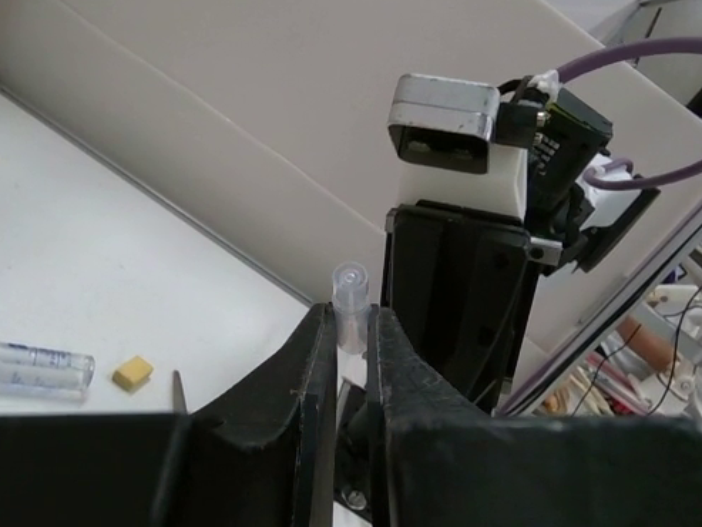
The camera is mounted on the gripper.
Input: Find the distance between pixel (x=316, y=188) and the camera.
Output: 34.1 in
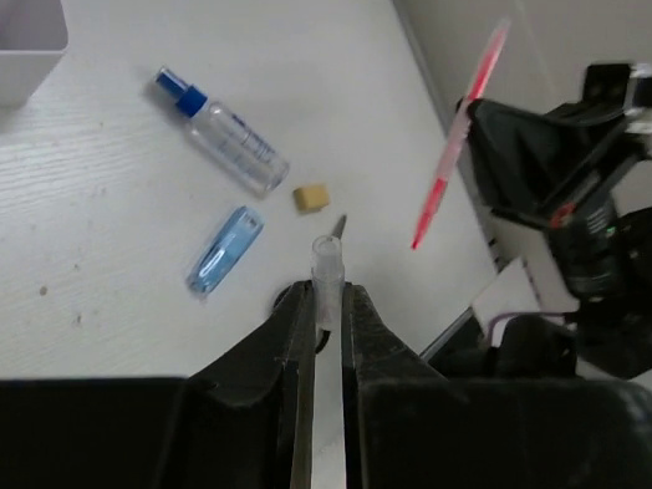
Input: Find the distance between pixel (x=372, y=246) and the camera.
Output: 21.0 in
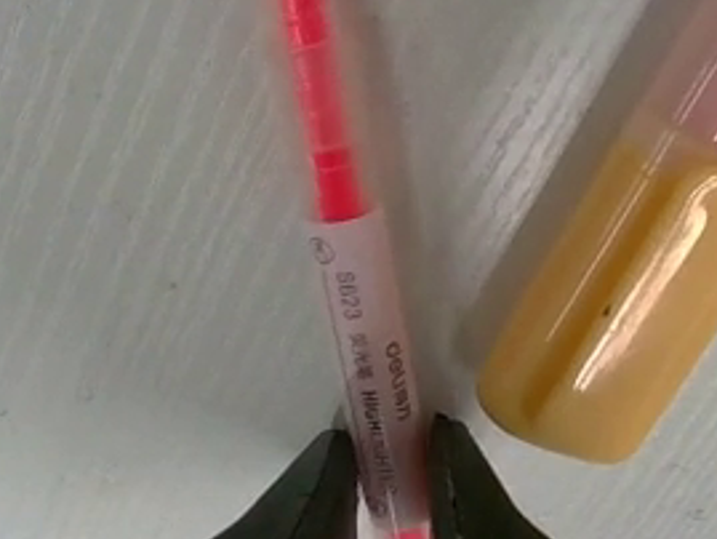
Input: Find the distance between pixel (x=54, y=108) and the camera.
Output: 4.9 in
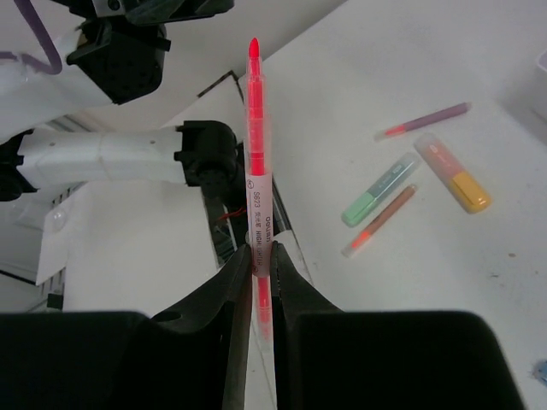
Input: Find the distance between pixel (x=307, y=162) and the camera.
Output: 20.2 in
